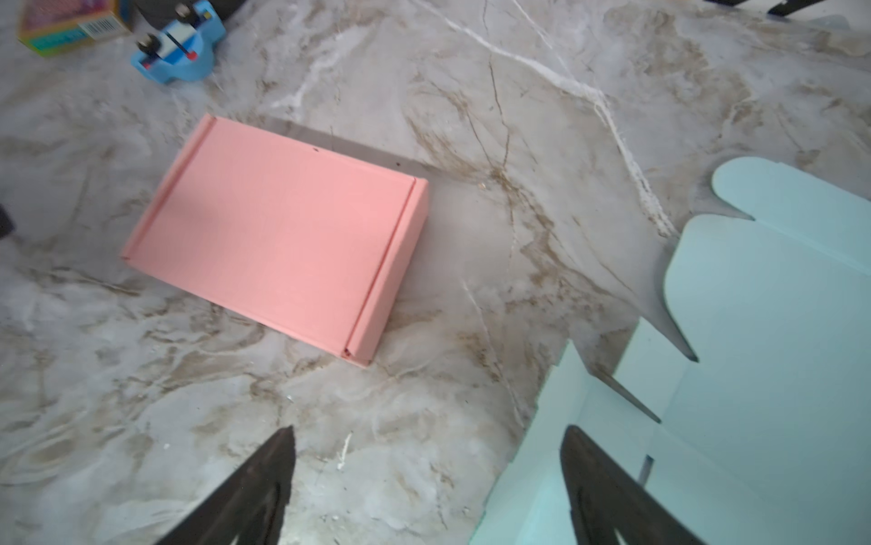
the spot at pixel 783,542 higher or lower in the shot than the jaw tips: lower
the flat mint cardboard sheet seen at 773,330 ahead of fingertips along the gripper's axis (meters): 0.079
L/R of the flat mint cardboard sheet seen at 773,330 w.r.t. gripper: right
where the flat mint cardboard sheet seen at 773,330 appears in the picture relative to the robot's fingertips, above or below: above
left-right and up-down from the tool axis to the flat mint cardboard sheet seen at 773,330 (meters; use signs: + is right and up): 0.202, -0.022
